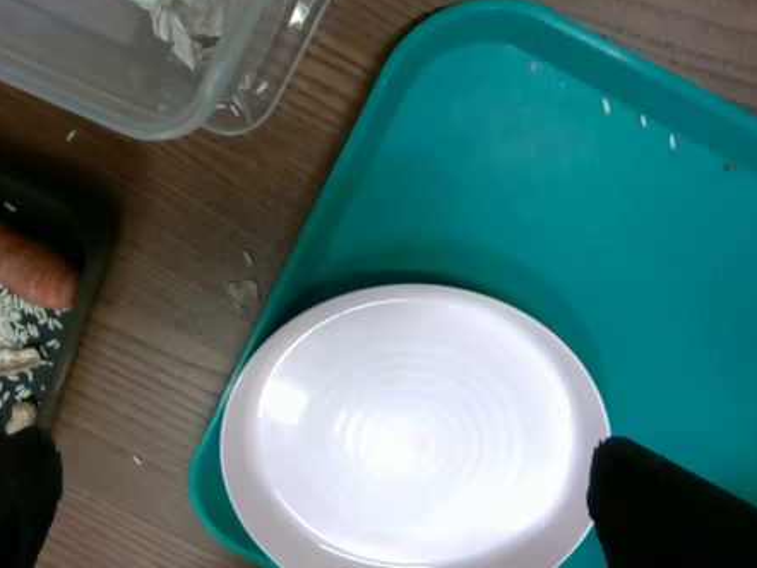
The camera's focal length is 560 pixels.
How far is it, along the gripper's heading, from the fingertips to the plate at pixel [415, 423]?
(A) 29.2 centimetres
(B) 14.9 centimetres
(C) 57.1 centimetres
(B) 14.9 centimetres
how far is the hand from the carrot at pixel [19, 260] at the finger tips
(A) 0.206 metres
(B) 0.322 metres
(A) 0.206 metres
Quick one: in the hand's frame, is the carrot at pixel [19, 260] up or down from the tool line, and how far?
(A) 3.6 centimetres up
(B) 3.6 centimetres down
(B) 3.6 centimetres down
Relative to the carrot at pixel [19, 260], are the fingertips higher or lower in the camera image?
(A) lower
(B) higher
(A) lower
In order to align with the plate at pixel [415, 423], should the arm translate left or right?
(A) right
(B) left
(A) right
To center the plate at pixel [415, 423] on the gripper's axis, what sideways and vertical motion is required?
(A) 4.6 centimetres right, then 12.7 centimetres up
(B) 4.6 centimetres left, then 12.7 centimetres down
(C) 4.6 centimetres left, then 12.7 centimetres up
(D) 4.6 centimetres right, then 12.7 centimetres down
(D) 4.6 centimetres right, then 12.7 centimetres down
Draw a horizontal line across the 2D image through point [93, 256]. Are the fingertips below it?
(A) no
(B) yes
(B) yes
